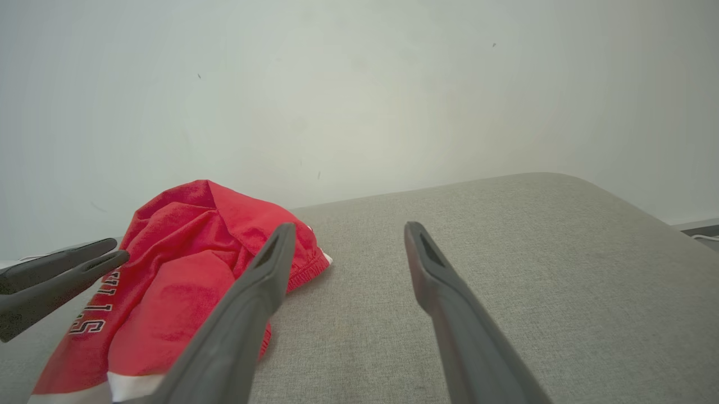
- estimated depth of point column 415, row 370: 188 millimetres
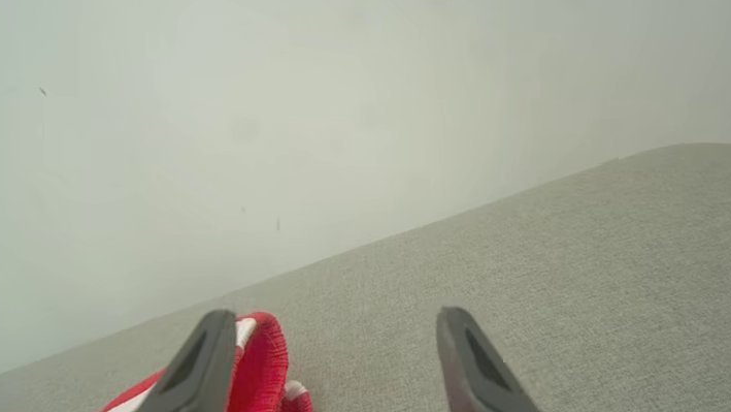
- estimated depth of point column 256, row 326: 233 millimetres
